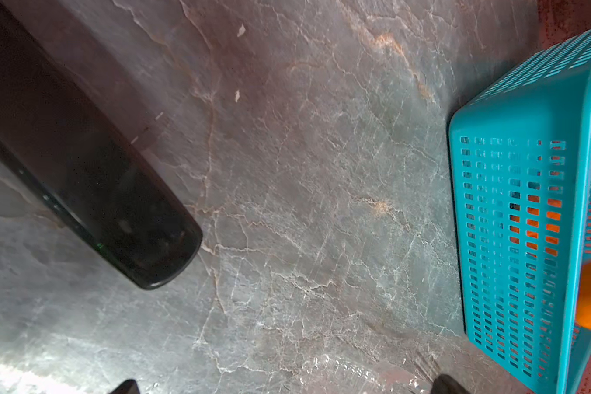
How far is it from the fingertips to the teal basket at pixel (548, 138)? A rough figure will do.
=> Close to 24 cm.
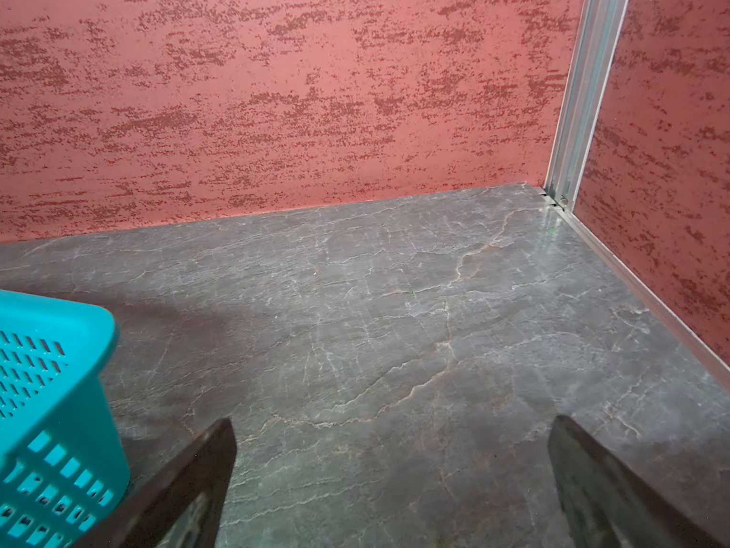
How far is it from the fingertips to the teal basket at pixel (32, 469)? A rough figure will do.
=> Close to 16 cm.
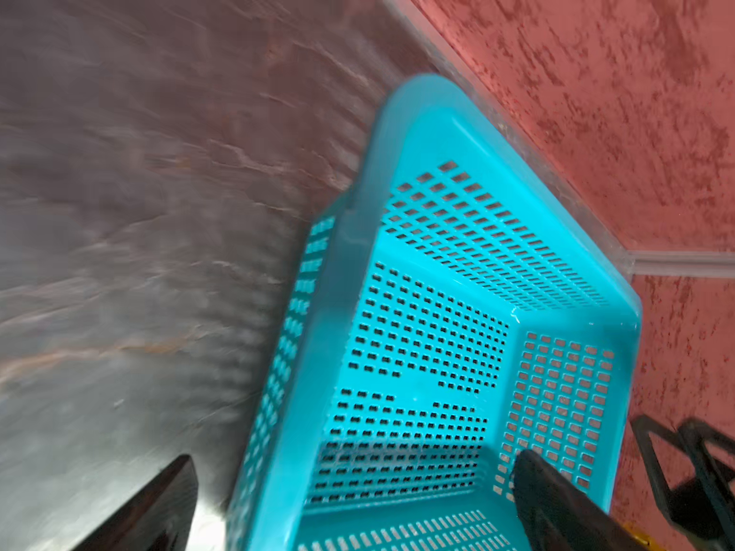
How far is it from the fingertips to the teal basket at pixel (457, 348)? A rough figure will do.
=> Close to 23 cm.
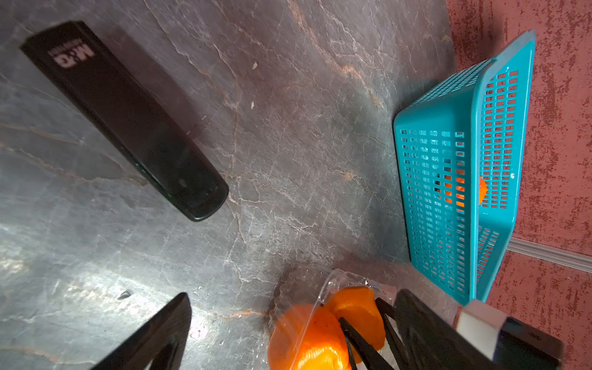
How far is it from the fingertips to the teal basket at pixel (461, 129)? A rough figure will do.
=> Close to 24 cm.
